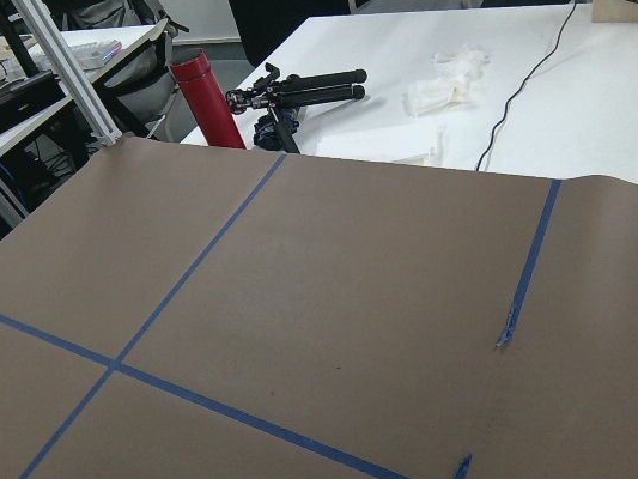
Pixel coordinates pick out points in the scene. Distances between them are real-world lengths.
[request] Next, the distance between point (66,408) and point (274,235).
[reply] 314 millimetres
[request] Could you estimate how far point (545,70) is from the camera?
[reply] 1019 millimetres
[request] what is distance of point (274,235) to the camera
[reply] 732 millimetres
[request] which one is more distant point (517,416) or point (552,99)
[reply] point (552,99)
